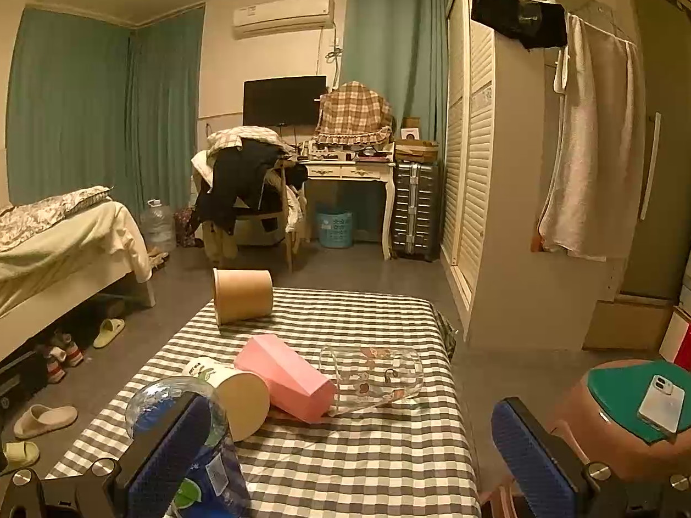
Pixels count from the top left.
Check whether the pink cup near (293, 378) measures more than 9.4 cm from side to side. Return a boolean.
=> false
From end to end, how long is the pink cup near (293, 378), in cm?
=> I'd put the pink cup near (293, 378) at 10.8 cm.
Tell me the distance from the viewpoint to the brown paper cup near (241, 296). Answer in cm.
=> I'd estimate 48.0 cm.
Report the depth value at the wardrobe. Answer in cm.
=> It's about 106.5 cm away.
How far is the white floral paper cup near (238, 397) from me, looking through this camera, in cm?
=> Depth: 28.2 cm.
Report the depth value at the checked table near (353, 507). Answer in cm.
=> Somewhere near 23.1 cm.
